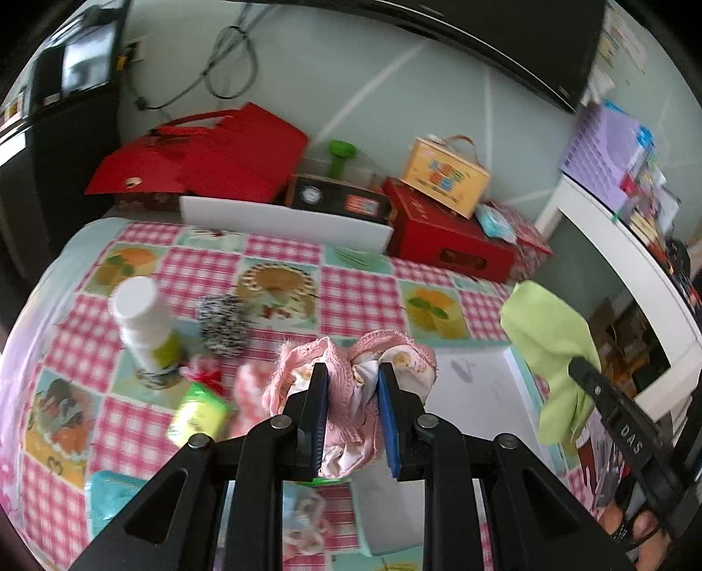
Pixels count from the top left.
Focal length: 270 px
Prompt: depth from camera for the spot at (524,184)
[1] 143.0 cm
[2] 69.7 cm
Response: [2]

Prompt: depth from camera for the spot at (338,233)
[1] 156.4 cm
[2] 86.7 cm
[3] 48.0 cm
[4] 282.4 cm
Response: [3]

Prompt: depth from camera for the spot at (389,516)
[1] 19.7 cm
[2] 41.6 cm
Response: [1]

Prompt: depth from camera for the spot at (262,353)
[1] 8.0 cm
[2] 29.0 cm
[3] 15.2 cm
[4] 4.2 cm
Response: [2]

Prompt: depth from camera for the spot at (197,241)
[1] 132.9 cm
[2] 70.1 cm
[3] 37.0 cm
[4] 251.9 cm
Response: [3]

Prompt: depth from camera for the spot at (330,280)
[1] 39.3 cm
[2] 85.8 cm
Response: [1]

